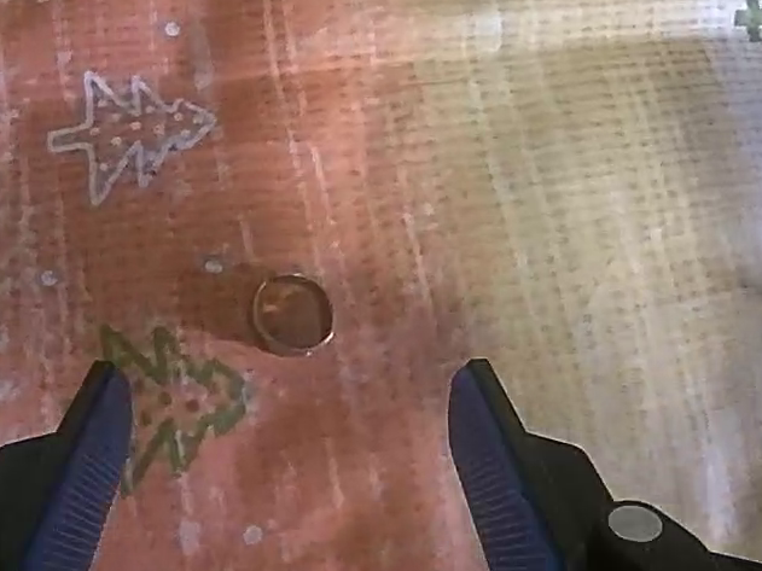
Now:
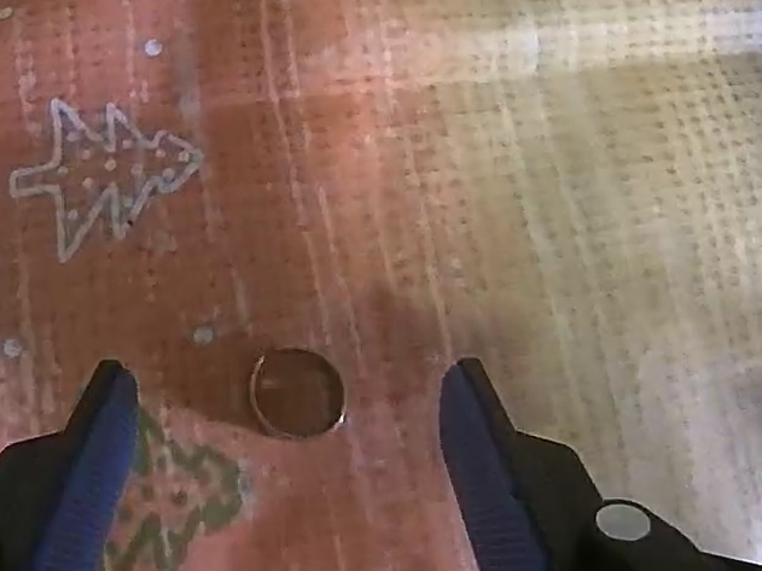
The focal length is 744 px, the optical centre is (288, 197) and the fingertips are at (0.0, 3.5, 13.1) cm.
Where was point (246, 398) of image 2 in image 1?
[250, 319]
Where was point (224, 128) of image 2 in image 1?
[232, 97]
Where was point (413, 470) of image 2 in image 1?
[394, 384]
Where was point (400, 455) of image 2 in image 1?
[382, 371]
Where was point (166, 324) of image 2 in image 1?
[182, 257]
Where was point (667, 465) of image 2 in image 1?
[618, 387]
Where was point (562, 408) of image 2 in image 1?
[523, 334]
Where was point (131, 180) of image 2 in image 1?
[153, 138]
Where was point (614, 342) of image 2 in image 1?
[567, 277]
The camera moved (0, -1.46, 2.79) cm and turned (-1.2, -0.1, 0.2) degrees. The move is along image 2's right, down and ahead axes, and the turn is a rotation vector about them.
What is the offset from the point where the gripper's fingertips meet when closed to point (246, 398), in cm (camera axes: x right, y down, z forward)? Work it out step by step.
In image 1: (250, 319)
Lens distortion: small
With the camera's turn undone = (250, 319) rotated by (1.2, 0.1, -0.2) degrees = (252, 303)
Disparity in y = 303 - 398 = -95 px
Pixels from centre = 303 - 197 = 106 px
Depth = (focal length · move down - pixels from centre · move ahead) / disparity = (744 · (-1.46) - 106 · 2.79) / (-95) = (-1086.24 - 295.74) / (-95) = -1381.98 / (-95) = 14.5 cm
Right of the camera = (x - centre x) · depth / focal length = (246 - 288) · 14.5 / 744 = -0.8 cm
Down from the camera = (y - centre y) · depth / focal length = (398 - 197) · 14.5 / 744 = 3.9 cm
From the fingertips = (right, down, depth) - fingertips = (-0.8, 3.9, 14.5) - (0.0, 3.5, 13.1) = (-0.8, 0.4, 1.4) cm
Between the fingers? maybe
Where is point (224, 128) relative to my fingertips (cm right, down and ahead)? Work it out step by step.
In image 1: (232, 97)
Lens distortion: small
With the camera's turn undone = (232, 97) rotated by (1.2, 0.1, -0.2) degrees = (233, 81)
Disparity in y = 81 - 128 = -47 px
Pixels from centre = 81 - 197 = -116 px
Depth = (focal length · move down - pixels from centre · move ahead) / disparity = (744 · (-1.46) - (-116) · 2.79) / (-47) = (-1086.24 - (-323.64)) / (-47) = -762.6 / (-47) = 16.2 cm
Right of the camera = (x - centre x) · depth / focal length = (224 - 288) · 16.2 / 744 = -1.4 cm
Down from the camera = (y - centre y) · depth / focal length = (128 - 197) · 16.2 / 744 = -1.5 cm
From the fingertips = (right, down, depth) - fingertips = (-1.4, -1.5, 16.2) - (0.0, 3.5, 13.1) = (-1.4, -5.0, 3.1) cm
Between the fingers? no
